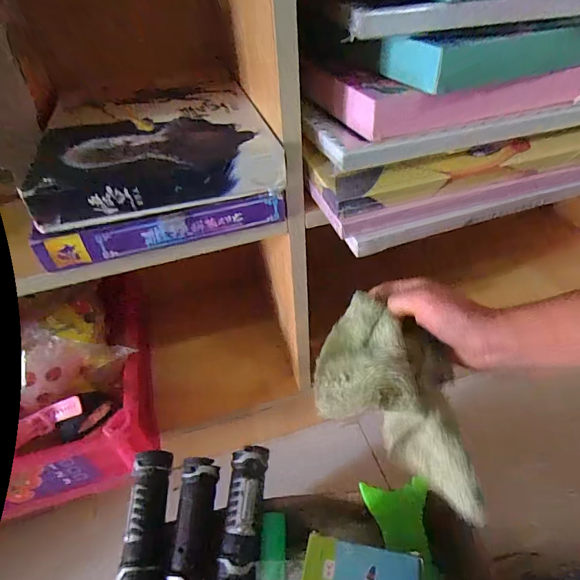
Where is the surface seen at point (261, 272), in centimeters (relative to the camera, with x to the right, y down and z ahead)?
(-4.1, -2.5, 58.0)

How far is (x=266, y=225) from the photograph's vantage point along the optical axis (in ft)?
1.110

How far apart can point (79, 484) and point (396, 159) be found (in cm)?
45.3

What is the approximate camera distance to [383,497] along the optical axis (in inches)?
14.69

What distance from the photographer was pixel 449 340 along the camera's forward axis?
0.326m

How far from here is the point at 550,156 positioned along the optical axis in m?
0.313

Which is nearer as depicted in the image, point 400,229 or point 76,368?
point 400,229

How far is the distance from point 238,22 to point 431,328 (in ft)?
1.122

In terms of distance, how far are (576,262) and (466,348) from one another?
509 mm

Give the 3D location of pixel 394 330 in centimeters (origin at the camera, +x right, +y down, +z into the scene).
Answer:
(8.4, 3.3, 32.4)

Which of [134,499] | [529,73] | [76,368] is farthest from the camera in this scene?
[76,368]

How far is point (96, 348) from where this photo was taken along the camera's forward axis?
421 mm

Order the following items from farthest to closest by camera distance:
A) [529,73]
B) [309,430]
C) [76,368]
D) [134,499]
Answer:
[309,430], [76,368], [134,499], [529,73]

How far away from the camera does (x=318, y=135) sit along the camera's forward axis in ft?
1.030

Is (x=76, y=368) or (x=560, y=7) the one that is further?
(x=76, y=368)

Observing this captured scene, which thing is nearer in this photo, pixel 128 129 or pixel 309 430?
pixel 128 129

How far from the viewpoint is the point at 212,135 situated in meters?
0.322

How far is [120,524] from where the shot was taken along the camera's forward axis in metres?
0.577

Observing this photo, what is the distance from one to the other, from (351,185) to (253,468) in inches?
10.45

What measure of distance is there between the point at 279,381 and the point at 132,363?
19.4 centimetres

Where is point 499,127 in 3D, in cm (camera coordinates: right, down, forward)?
(15.6, -12.1, 30.2)

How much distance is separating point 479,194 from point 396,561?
29.0 centimetres

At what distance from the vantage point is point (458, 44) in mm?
262
